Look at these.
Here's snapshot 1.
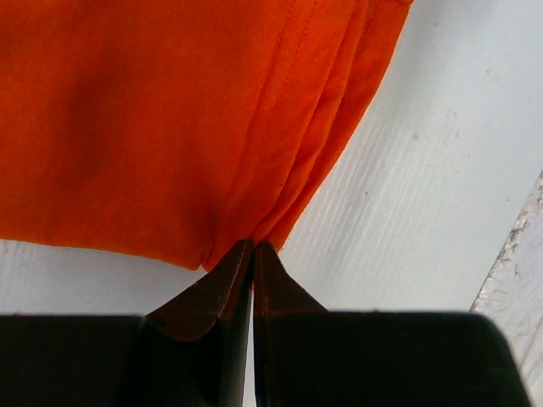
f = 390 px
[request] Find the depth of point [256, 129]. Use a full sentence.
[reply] In this image, the depth of point [256, 129] is roughly 5.7 inches.
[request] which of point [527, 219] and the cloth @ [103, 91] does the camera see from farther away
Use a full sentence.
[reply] Comparing how far point [527, 219] and the cloth @ [103, 91] are from the camera, the farther is point [527, 219].
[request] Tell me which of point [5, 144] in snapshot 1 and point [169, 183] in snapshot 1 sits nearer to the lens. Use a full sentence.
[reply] Weighing point [5, 144] in snapshot 1 against point [169, 183] in snapshot 1 for camera distance, the nearer is point [5, 144] in snapshot 1.
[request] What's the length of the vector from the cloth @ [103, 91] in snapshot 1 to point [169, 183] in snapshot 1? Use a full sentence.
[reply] The 3D distance between the cloth @ [103, 91] in snapshot 1 and point [169, 183] in snapshot 1 comes to 1.5 inches.
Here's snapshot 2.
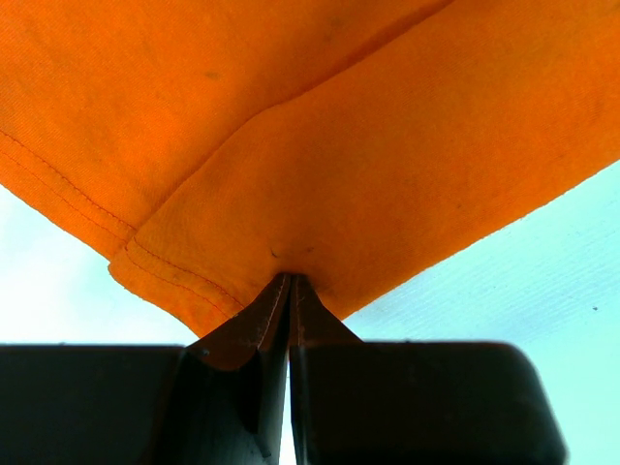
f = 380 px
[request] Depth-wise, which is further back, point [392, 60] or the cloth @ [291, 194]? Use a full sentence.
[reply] From the camera's viewpoint, the farther of point [392, 60] and the cloth @ [291, 194] is the cloth @ [291, 194].
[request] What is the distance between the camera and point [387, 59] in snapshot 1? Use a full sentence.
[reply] The range from the camera to point [387, 59] in snapshot 1 is 5.9 inches.
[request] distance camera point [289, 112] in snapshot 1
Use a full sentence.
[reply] Point [289, 112] in snapshot 1 is at a depth of 5.6 inches.
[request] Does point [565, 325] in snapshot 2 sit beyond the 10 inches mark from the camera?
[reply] No
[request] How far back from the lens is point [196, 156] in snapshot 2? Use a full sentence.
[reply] The distance between the lens and point [196, 156] in snapshot 2 is 4.8 inches.
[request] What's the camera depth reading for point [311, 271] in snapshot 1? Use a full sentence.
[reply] The distance between the lens and point [311, 271] in snapshot 1 is 7.3 inches.
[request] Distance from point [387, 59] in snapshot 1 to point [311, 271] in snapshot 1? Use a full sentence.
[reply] The vector from point [311, 271] in snapshot 1 to point [387, 59] in snapshot 1 has a length of 3.9 inches.
